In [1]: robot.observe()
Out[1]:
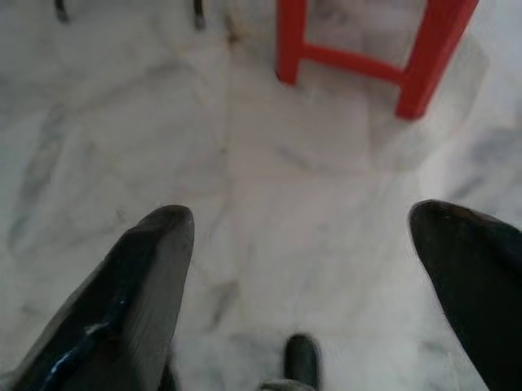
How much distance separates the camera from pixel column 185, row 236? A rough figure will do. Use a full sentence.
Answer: Relative to the camera, pixel column 185, row 236 sits at a depth of 95 mm.
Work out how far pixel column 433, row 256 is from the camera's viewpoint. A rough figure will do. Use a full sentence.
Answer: From the viewpoint of this photo, pixel column 433, row 256 is 91 mm away.
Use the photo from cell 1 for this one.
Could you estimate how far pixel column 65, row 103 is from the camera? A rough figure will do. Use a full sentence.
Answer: The distance from the camera to pixel column 65, row 103 is 891 mm.
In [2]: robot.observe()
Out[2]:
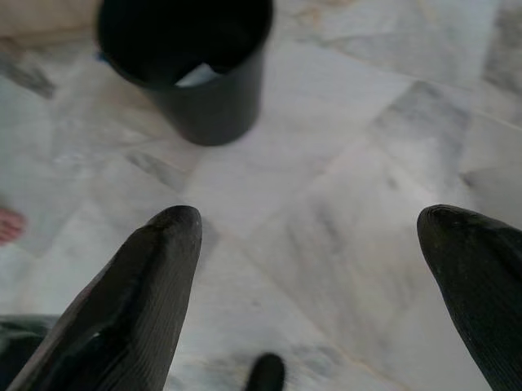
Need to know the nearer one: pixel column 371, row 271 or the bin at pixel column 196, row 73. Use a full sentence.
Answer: The nearer to the camera, of pixel column 371, row 271 and the bin at pixel column 196, row 73, is pixel column 371, row 271.
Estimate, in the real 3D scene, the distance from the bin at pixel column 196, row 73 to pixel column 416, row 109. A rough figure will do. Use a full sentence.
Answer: The direct distance between the bin at pixel column 196, row 73 and pixel column 416, row 109 works out to 558 mm.
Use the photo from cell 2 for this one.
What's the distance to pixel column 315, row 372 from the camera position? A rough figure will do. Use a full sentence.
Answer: Pixel column 315, row 372 lies at roughly 662 mm from the camera.
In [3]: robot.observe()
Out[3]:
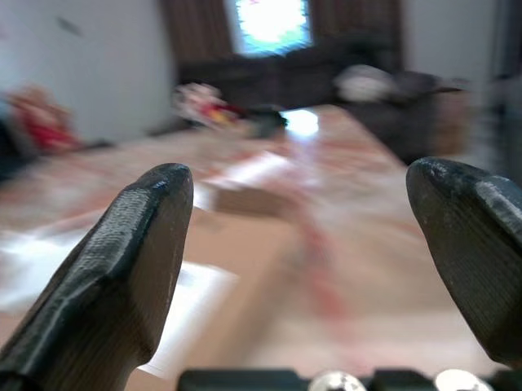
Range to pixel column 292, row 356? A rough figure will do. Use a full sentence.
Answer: The image puts pixel column 292, row 356 at a depth of 225 mm.
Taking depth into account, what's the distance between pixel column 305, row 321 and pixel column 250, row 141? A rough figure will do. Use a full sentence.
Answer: Taking depth into account, pixel column 305, row 321 and pixel column 250, row 141 are 579 mm apart.
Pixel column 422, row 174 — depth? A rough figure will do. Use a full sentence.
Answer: From where the picture was taken, pixel column 422, row 174 is about 91 mm away.
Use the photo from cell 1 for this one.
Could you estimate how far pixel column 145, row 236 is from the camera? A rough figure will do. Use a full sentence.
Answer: The camera sees pixel column 145, row 236 at a depth of 73 mm.
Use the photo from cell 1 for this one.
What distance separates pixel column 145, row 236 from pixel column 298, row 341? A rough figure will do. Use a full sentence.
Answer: Measured in 3D, the distance from pixel column 145, row 236 to pixel column 298, row 341 is 647 mm.
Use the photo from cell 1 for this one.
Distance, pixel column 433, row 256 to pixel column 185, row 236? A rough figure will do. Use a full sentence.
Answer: The distance of pixel column 433, row 256 from pixel column 185, row 236 is about 69 mm.
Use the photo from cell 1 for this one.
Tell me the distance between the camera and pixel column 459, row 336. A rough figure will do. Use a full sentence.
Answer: The estimated depth of pixel column 459, row 336 from the camera is 80 mm.
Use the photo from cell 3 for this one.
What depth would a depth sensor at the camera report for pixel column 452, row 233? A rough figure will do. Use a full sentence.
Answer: Relative to the camera, pixel column 452, row 233 sits at a depth of 76 mm.
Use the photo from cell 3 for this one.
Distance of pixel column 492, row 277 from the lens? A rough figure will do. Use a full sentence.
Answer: Pixel column 492, row 277 lies at roughly 65 mm from the camera.
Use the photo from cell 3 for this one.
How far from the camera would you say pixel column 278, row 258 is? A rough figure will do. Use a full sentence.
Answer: The estimated depth of pixel column 278, row 258 from the camera is 289 mm.
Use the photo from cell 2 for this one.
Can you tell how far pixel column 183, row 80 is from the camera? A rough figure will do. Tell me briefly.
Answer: Pixel column 183, row 80 is at a depth of 838 mm.
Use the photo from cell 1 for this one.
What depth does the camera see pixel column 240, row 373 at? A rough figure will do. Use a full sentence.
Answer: Seen from the camera, pixel column 240, row 373 lies at a depth of 659 mm.
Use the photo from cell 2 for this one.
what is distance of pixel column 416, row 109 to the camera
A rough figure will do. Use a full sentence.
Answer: From the lens, pixel column 416, row 109 is about 814 mm away.
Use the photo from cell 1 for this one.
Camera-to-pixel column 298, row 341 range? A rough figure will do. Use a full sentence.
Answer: As far as I can tell, pixel column 298, row 341 is 645 mm from the camera.
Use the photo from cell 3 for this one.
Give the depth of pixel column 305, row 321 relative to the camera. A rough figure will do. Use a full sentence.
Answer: As far as I can tell, pixel column 305, row 321 is 250 mm from the camera.
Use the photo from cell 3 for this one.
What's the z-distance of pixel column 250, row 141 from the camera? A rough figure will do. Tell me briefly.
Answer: The camera depth at pixel column 250, row 141 is 785 mm.
